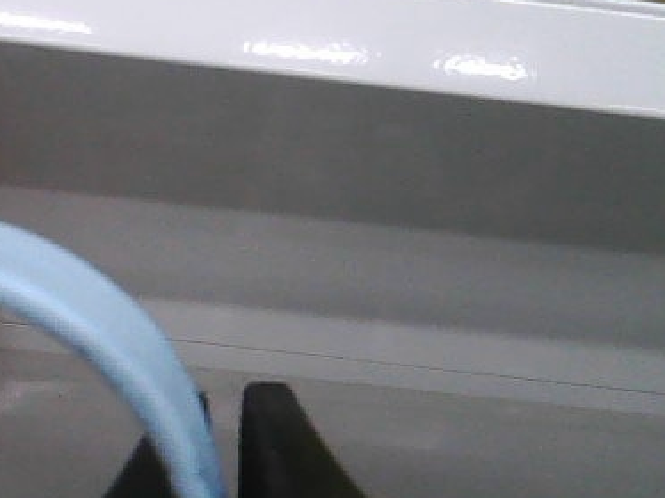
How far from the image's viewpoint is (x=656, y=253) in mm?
683

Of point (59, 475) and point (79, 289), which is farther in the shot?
point (59, 475)

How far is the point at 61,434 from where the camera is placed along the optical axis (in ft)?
1.786

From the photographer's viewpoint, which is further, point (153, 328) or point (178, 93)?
point (178, 93)

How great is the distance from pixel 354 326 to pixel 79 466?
9.42 inches

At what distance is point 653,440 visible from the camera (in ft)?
2.243

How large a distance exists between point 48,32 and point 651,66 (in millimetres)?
174

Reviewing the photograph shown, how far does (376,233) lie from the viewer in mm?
650

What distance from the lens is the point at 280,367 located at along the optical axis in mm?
670

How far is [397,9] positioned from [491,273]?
437 millimetres

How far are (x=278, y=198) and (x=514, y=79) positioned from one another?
1.244ft

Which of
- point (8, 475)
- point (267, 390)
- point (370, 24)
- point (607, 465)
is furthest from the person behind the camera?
point (607, 465)

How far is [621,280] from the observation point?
687mm

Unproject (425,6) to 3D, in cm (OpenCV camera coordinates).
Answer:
(2.7, -7.0, 25.6)

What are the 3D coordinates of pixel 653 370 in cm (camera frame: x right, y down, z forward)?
(24.3, 9.3, 71.5)

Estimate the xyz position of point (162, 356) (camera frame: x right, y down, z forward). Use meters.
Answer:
(-0.019, 0.012, 0.098)

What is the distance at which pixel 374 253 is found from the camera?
2.149 feet

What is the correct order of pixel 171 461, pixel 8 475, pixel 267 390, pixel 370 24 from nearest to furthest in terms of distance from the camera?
1. pixel 171 461
2. pixel 267 390
3. pixel 370 24
4. pixel 8 475

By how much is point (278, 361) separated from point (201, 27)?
45.1cm

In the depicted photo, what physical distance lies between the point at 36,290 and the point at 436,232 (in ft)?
1.892

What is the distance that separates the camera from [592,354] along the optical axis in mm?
705

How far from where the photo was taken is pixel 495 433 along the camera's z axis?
0.648 m

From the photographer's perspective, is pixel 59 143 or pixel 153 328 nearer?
pixel 153 328
